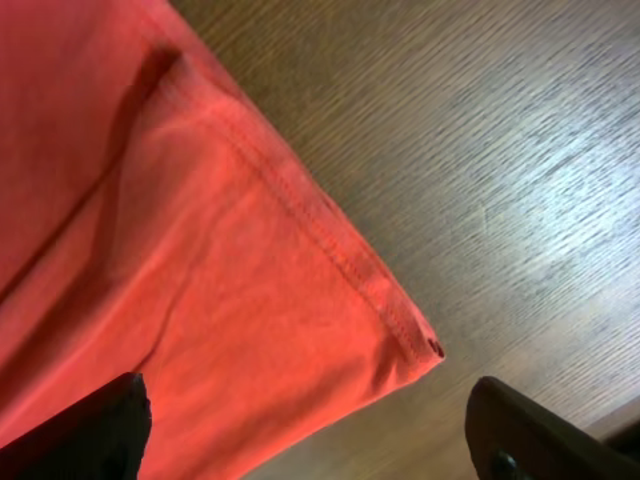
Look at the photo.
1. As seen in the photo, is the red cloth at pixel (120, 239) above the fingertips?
yes
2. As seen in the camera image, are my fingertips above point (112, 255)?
no
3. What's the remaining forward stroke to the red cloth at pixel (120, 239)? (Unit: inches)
3.8 in
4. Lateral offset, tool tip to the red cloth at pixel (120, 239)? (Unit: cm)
8.1 cm left
